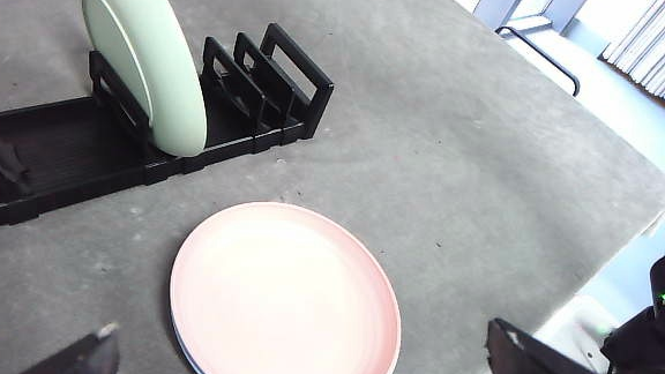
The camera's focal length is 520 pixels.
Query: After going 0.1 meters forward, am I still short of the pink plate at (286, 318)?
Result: yes
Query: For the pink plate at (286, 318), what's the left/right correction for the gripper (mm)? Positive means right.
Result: -16
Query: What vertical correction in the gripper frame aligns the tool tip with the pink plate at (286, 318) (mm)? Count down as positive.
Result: 176
